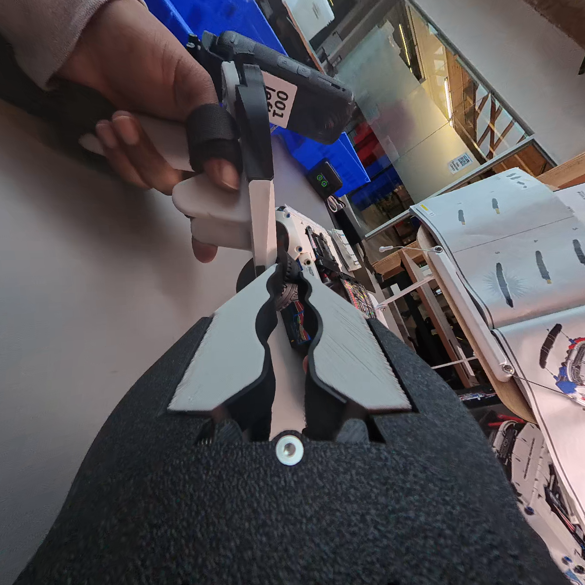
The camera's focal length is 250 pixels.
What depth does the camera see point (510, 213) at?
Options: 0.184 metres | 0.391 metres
0.391 metres
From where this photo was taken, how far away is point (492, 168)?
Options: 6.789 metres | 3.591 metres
3.591 metres
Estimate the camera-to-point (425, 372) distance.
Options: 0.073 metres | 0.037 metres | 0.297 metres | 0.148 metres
0.073 metres
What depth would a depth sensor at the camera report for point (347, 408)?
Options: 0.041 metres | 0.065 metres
0.065 metres
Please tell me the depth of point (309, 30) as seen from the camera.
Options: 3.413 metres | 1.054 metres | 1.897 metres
3.413 metres
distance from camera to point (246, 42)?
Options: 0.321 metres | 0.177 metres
0.177 metres
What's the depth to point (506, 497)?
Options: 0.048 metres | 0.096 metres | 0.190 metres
0.048 metres
